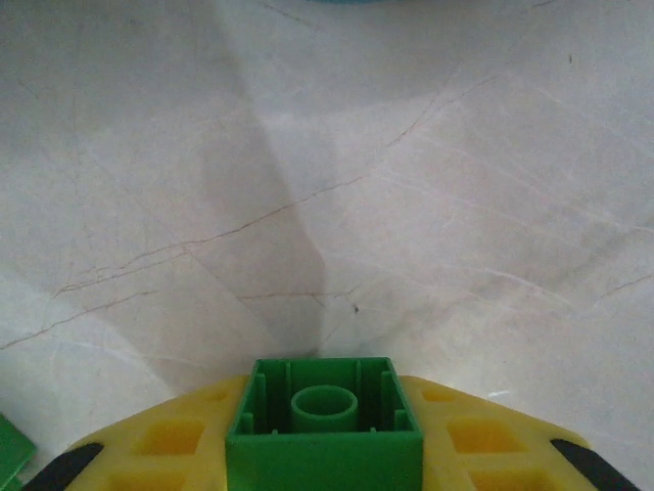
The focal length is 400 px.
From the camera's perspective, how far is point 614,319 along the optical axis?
0.109 meters

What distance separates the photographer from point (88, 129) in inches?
3.33

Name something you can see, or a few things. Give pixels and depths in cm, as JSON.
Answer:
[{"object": "green brick", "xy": [325, 423], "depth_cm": 7.4}]

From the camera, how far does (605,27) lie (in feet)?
0.311

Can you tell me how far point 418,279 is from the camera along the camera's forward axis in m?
0.100

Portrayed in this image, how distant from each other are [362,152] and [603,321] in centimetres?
8.1

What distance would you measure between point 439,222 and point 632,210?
0.053 metres

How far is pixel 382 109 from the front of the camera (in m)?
0.092

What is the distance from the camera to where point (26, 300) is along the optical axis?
0.291 ft

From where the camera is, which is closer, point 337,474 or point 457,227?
point 337,474

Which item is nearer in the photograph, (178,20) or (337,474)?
(337,474)

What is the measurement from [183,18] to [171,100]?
1.7 centimetres

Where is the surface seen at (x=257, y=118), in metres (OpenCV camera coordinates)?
(-0.014, -0.028, 0.089)

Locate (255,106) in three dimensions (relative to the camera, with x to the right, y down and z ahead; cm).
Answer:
(-1.4, -3.1, 8.8)

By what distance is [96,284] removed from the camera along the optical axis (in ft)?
0.296

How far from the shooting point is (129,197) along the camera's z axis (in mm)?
88

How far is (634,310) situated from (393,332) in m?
0.068

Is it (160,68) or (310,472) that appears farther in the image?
(160,68)
